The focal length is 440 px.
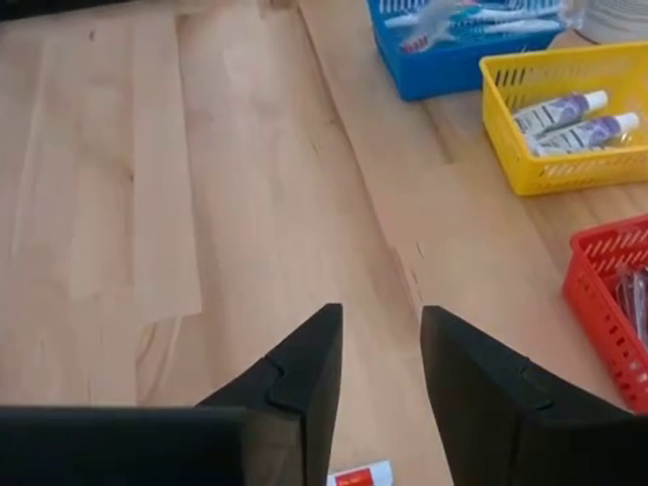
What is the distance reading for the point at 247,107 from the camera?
0.411 m

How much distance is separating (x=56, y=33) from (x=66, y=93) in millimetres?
112

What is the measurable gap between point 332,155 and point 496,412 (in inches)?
12.84

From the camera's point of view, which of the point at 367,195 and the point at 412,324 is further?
the point at 367,195

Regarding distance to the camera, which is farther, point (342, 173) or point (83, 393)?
point (342, 173)

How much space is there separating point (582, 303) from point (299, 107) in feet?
0.932

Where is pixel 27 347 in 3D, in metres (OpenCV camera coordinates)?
(-0.197, 0.070, 0.300)

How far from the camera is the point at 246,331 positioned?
0.968 ft

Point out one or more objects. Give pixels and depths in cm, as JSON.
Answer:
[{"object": "counter", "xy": [164, 203], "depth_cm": 35.7}]

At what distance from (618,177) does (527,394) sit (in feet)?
1.106

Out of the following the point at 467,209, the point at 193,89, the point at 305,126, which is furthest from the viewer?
the point at 193,89

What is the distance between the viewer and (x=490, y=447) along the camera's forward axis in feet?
0.213

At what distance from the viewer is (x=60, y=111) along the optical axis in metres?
0.424

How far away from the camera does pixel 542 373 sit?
6.7 centimetres

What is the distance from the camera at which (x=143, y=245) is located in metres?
0.337

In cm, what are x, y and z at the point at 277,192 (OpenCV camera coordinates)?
(-3.7, -4.1, 35.5)

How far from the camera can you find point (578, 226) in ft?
1.054

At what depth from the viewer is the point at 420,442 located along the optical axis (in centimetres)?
25.2
